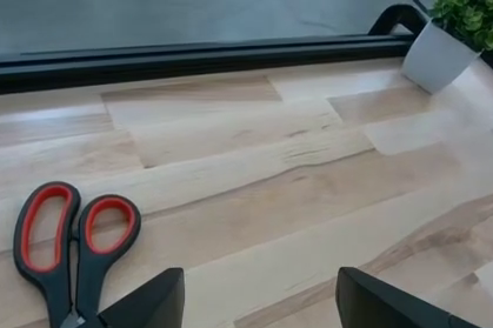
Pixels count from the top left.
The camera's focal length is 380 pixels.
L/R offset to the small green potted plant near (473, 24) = 25 cm to the right
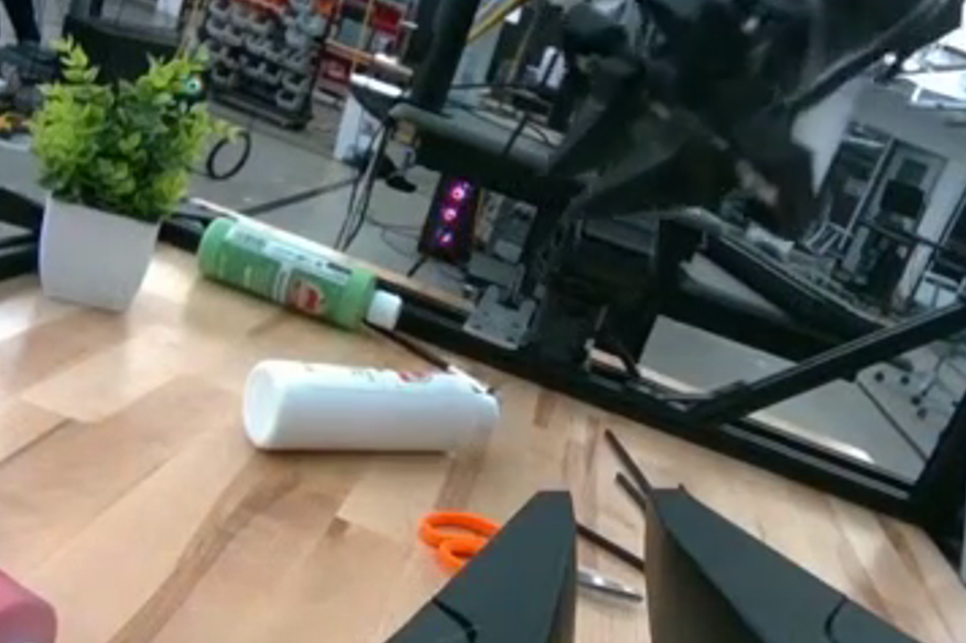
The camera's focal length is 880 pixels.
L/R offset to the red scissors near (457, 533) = 5 cm to the left
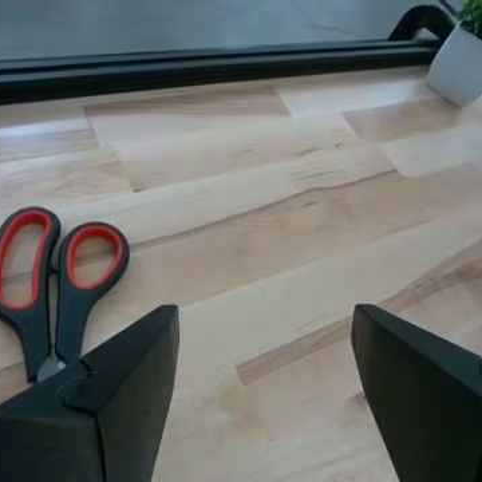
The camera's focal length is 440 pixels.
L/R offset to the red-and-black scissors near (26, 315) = 12 cm to the left
